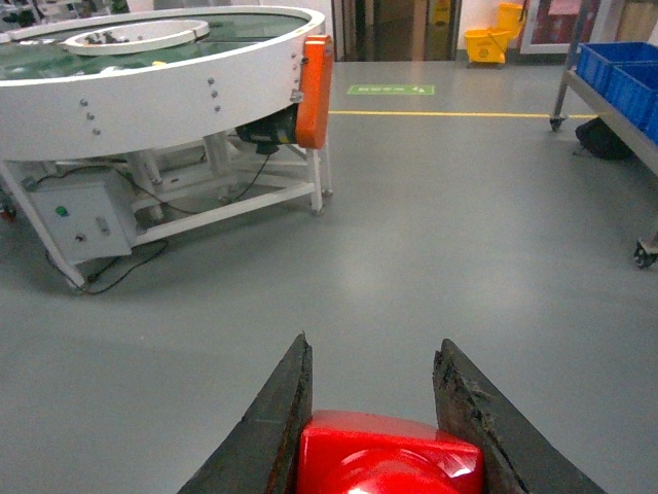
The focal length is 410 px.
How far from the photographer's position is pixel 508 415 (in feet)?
0.239

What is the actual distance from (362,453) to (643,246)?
196.0 centimetres

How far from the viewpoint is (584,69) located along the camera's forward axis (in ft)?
7.725

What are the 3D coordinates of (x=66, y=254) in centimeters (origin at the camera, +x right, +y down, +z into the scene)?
(-104.1, -0.9, 157.8)

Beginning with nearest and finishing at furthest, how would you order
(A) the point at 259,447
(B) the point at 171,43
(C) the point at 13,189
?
(A) the point at 259,447, (C) the point at 13,189, (B) the point at 171,43

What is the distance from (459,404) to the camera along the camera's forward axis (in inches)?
3.05

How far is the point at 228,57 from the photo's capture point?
133.6cm

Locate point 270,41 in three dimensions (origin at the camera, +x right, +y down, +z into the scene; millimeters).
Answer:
(-233, -768, 1460)

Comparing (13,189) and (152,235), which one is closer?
(13,189)

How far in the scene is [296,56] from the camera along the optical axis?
155.2cm

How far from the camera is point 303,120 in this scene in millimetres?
1637

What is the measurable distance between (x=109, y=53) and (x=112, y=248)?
2.587 ft

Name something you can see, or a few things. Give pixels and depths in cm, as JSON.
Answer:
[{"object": "red block", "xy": [386, 457], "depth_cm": 7.3}, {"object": "shelf", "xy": [617, 120], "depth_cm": 190.9}]

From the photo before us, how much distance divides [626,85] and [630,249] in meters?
0.780

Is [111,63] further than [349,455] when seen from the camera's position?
Yes

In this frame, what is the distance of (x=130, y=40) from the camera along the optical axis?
2.001m

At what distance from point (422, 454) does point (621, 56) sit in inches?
120.89

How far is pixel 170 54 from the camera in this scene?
62.87 inches
